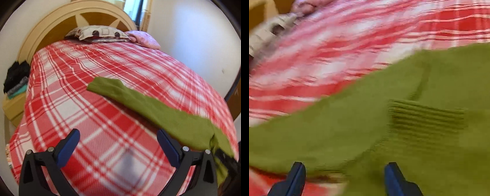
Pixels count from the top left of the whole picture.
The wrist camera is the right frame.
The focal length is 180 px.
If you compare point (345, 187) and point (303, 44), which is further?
point (303, 44)

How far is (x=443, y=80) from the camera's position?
18.3 centimetres

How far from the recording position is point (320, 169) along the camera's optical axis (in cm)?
15.8

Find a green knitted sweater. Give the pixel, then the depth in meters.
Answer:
(473, 151), 0.116 meters

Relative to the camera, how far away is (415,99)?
0.181 metres

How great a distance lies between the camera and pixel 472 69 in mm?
173

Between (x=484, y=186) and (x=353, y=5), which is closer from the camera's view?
(x=484, y=186)

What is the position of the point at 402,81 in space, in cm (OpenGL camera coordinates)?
(3.9, 1.9, -21.0)

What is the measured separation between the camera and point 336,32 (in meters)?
0.501

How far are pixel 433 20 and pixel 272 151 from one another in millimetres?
348

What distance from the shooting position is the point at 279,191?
71mm

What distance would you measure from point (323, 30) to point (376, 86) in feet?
1.519

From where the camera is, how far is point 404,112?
146 millimetres

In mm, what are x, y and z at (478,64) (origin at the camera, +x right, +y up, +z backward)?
(124, 41, -175)

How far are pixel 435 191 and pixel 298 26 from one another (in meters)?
1.096

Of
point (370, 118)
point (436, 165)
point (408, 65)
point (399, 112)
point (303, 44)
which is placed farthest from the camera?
point (303, 44)

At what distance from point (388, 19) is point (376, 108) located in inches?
11.26

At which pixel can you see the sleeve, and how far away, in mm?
[295, 139], 235 mm

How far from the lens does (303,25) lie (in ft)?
2.925
